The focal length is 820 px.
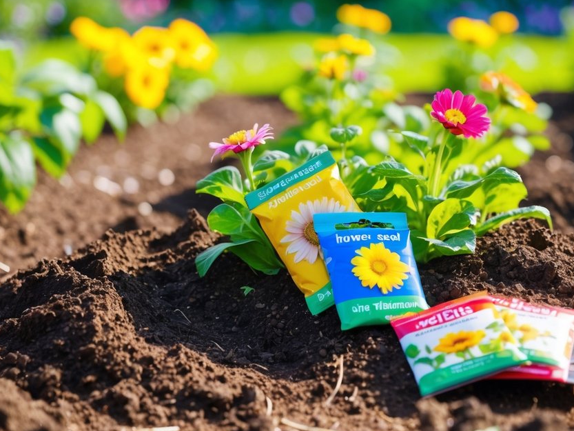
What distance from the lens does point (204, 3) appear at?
9630 millimetres

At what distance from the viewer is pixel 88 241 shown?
12.5 ft

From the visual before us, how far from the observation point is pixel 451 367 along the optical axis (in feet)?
7.13

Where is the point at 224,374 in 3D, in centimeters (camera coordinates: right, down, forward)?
(-17, 44, 232)

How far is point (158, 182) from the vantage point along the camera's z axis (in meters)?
4.72

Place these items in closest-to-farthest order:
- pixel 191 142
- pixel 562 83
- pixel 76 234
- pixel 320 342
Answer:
pixel 320 342
pixel 76 234
pixel 191 142
pixel 562 83

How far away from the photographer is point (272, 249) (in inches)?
110

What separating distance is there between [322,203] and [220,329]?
52 cm

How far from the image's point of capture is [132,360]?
235 centimetres

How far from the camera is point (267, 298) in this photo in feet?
8.93

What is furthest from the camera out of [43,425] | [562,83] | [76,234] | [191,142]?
[562,83]

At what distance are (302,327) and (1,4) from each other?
15.3 ft

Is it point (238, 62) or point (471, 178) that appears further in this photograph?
point (238, 62)

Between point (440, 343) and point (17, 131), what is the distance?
2.52 m

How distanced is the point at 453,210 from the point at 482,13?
673cm

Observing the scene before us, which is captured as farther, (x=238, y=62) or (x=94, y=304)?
(x=238, y=62)

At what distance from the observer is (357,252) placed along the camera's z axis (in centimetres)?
252

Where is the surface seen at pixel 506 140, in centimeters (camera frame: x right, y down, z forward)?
(90, -31, 331)

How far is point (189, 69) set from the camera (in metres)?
5.57

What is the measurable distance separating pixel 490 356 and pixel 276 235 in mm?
818

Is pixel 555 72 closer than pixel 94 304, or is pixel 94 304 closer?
pixel 94 304

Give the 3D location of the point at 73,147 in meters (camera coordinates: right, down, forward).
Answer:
(-0.98, -0.31, 3.83)

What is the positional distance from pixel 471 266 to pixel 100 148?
3.12 m
